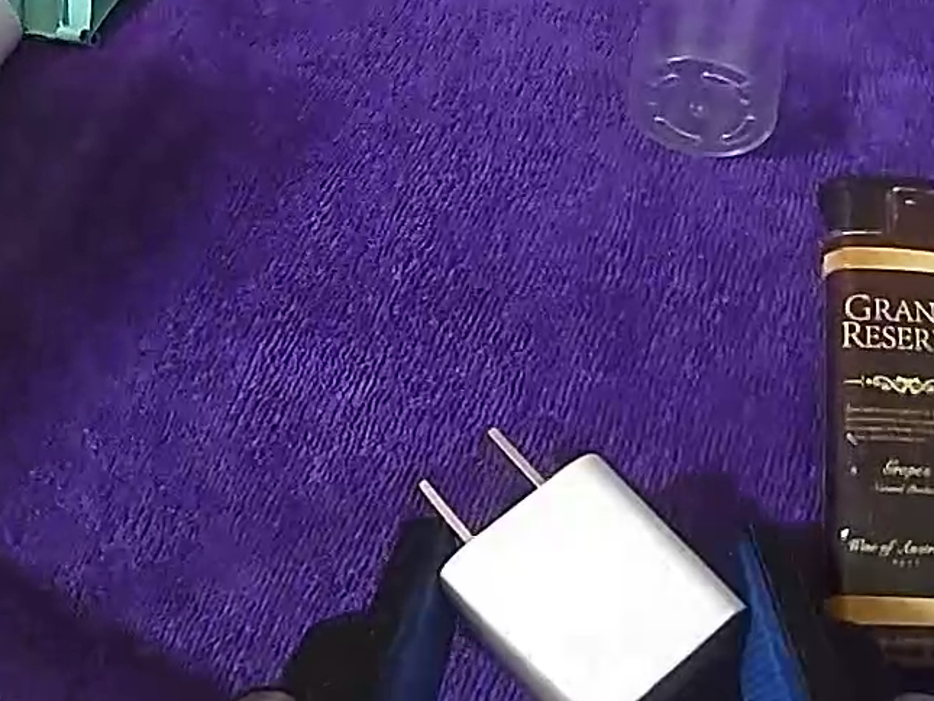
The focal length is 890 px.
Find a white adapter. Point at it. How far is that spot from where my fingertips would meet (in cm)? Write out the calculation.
Where the fingertips would meet: at (602, 567), depth ≈ 12.9 cm
White adapter: at (578, 587), depth ≈ 10.3 cm
Forward = object depth - fingertip depth = 10.3 - 12.9 = -2.6 cm
Right of the fingertips ≈ -0.3 cm
Down from the fingertips ≈ -0.5 cm
Straight-line distance = sqrt(forward^2 + right^2 + down^2) = sqrt((-2.6)^2 + (-0.3)^2 + (-0.5)^2) = 2.7 cm
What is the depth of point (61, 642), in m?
0.12
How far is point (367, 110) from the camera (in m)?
0.17
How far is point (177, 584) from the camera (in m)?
0.13
